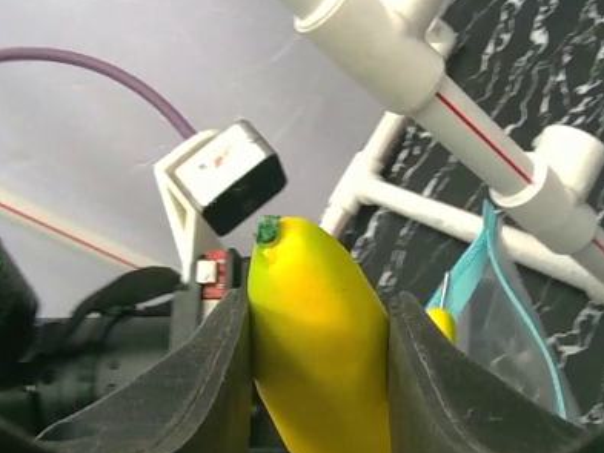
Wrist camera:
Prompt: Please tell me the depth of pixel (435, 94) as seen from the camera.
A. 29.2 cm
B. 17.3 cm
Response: A

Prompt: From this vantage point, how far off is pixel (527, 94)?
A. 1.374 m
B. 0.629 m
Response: B

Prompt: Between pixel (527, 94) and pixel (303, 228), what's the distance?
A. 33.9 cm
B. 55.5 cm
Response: B

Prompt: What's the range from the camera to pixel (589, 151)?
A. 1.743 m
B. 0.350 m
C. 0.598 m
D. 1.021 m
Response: B

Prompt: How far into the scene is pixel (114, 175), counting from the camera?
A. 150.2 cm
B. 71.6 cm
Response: B

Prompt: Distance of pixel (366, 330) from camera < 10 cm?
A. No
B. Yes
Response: A

